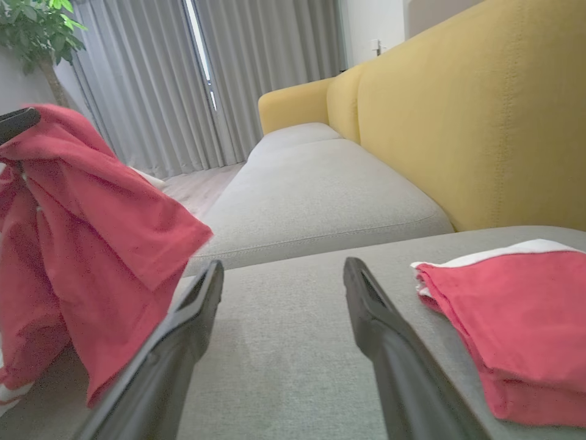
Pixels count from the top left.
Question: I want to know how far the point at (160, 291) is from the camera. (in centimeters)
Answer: About 22.2 cm

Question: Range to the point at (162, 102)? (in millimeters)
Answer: About 3435 mm

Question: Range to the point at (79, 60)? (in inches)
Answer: About 128.2 in

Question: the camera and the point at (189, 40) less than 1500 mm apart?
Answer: No

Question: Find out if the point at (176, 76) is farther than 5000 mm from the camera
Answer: No

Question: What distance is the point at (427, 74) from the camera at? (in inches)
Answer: About 26.5 in

